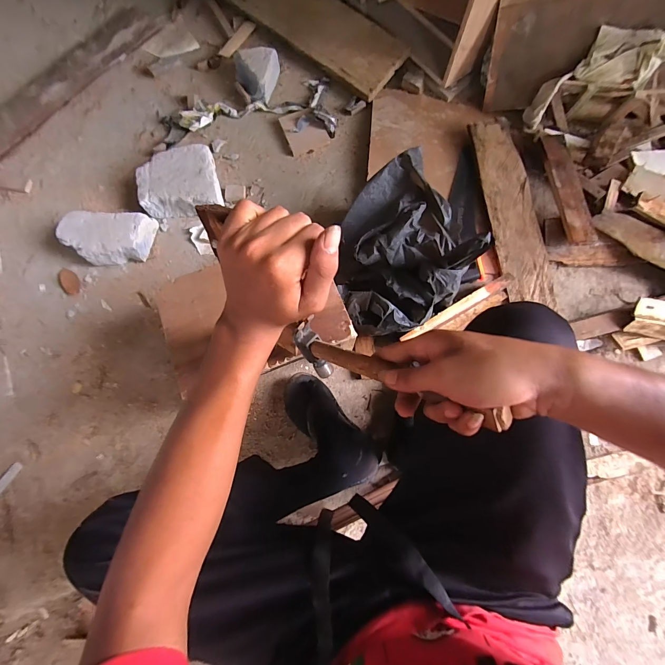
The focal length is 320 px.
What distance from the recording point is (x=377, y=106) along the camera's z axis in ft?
3.057

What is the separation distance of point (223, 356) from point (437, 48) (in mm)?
1174

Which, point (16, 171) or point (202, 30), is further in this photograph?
point (202, 30)

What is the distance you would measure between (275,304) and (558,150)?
3.173ft

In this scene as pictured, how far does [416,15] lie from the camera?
94.3 cm

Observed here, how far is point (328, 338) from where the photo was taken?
57.0 centimetres

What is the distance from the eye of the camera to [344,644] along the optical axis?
1.162ft

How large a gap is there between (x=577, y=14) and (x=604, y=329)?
749 millimetres

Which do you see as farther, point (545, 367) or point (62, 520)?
point (62, 520)

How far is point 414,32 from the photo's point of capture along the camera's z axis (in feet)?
3.183

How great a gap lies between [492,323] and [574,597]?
75.7 centimetres

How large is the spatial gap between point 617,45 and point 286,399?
3.781ft

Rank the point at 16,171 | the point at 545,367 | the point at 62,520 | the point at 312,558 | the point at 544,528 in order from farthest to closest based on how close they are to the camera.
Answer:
the point at 16,171
the point at 62,520
the point at 312,558
the point at 544,528
the point at 545,367

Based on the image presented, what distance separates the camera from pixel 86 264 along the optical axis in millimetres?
846

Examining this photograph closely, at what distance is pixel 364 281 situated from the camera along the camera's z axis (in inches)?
28.25

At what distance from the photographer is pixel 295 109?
0.937 meters

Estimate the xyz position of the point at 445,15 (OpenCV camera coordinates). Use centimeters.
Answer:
(31.5, -88.5, 89.3)

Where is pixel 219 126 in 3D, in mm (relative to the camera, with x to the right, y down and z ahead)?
(-330, -600, 934)

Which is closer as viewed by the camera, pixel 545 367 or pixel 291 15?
pixel 545 367

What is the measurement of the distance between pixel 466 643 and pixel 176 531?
26.4 cm

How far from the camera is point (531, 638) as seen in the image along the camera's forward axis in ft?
1.172

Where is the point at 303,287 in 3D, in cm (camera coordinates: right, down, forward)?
(-2.2, -3.4, 24.7)

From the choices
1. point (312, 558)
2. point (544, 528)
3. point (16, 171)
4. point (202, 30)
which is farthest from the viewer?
point (202, 30)
